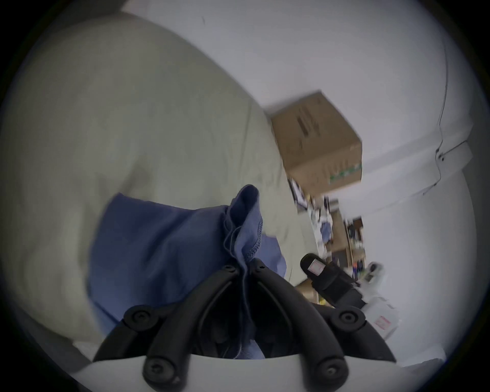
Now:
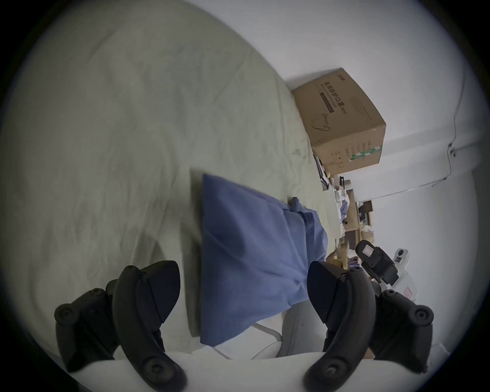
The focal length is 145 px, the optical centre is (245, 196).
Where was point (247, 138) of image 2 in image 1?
[188, 171]
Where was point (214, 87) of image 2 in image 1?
[162, 127]
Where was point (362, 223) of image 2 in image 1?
[352, 241]
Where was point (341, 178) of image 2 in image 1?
[326, 198]
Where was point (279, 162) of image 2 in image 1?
[227, 191]
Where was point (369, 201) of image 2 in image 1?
[359, 218]
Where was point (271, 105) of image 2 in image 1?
[230, 134]
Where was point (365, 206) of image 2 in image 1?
[355, 223]
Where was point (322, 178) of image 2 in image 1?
[297, 200]
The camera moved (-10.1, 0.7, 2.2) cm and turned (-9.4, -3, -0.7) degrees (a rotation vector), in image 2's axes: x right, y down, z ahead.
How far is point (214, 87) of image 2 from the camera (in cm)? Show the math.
Match in image 1: (162, 127)
Lens distortion: too large to triangulate
Depth by eye ≈ 20.0 cm
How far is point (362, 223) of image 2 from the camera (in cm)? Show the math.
Match in image 1: (352, 241)
Lens distortion: too large to triangulate
Depth by eye ≈ 197.1 cm
